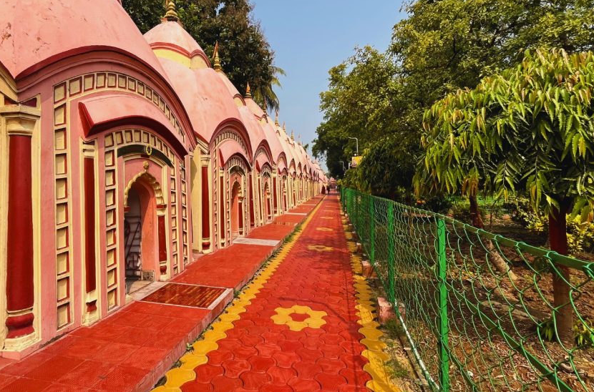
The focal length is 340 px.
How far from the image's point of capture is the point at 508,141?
3.50m

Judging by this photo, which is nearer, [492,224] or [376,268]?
[376,268]

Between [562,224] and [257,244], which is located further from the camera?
[257,244]

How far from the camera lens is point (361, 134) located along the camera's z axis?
10810 millimetres

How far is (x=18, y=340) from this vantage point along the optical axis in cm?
355

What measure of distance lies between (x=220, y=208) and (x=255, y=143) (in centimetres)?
432

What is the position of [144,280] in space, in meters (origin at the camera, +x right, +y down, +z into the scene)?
(-2.81, 1.53, 6.15)

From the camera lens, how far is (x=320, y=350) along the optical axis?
414cm

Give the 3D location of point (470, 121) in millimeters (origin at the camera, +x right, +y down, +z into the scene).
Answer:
(1836, -802, 3671)

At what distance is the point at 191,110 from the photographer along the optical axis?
8.48 metres

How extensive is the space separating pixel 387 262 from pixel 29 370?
471 centimetres

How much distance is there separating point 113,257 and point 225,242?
4.75 meters

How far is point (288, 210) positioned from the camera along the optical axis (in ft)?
70.5

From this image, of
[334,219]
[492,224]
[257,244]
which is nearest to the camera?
[257,244]

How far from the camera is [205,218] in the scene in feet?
28.1

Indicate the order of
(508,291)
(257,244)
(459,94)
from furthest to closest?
(257,244)
(508,291)
(459,94)

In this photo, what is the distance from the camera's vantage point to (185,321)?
4.50 m

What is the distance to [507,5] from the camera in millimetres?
5745

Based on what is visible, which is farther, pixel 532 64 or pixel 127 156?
pixel 127 156

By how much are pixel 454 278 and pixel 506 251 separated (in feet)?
10.7

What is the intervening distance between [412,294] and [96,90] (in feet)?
16.9

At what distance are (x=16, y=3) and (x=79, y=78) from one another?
96 centimetres

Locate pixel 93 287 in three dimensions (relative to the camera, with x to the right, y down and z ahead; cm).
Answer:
(-269, 120, 440)
